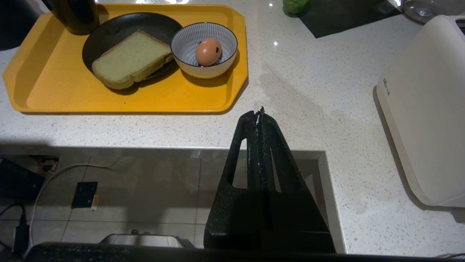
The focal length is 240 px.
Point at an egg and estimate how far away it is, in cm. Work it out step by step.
Pixel: (209, 48)
Opposite edges: (196, 58), (220, 45)
Size in pixels = √((220 - 196)² + (58 - 45)²) = 27 px
Actual size ≈ 4.9 cm
Distance from the camera = focal length · actual size / size in pixels = 240 · 4.9 / 27 = 43.6 cm
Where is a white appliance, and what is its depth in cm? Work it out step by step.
Pixel: (420, 87)
Opposite edges: (420, 31), (420, 201)
Size in pixels = 201 - 31 = 170 px
Actual size ≈ 23.3 cm
Distance from the camera = focal length · actual size / size in pixels = 240 · 23.3 / 170 = 32.9 cm
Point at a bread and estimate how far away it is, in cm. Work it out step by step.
Pixel: (138, 56)
Opposite edges: (101, 81), (160, 41)
Size in pixels = √((160 - 101)² + (81 - 41)²) = 71 px
Actual size ≈ 13.0 cm
Distance from the camera = focal length · actual size / size in pixels = 240 · 13.0 / 71 = 43.9 cm
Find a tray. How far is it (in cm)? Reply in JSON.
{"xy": [52, 86], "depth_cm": 42.9}
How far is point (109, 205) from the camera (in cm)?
116.3
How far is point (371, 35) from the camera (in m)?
0.512
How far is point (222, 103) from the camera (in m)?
0.406
